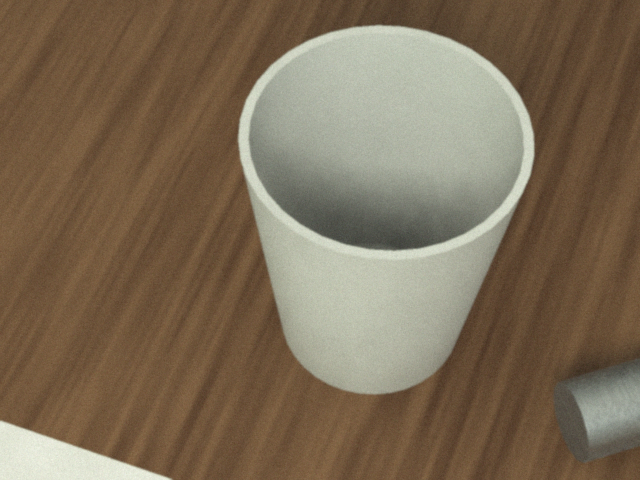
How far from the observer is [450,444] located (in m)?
0.56

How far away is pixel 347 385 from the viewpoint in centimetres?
56.4

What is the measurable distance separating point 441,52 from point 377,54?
2.1 cm

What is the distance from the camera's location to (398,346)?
533mm

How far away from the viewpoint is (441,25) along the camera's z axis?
26.03 inches

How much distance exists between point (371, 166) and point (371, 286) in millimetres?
84

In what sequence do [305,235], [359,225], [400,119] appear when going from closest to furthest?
1. [305,235]
2. [400,119]
3. [359,225]

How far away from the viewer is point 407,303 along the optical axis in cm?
50.5

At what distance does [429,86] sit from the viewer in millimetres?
538

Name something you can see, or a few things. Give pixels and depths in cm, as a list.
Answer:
- cup (381,181): 57.4 cm

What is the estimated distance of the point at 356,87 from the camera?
0.54m

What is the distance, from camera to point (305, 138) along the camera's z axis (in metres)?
0.55

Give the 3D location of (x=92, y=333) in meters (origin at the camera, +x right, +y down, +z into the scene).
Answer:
(-0.077, 0.032, 0.578)

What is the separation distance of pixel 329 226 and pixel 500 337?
0.07 meters

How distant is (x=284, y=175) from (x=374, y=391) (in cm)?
7.9

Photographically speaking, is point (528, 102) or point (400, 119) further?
point (528, 102)

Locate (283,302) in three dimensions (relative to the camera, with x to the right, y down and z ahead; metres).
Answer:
(-0.012, 0.020, 0.541)

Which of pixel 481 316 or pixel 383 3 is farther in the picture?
pixel 383 3
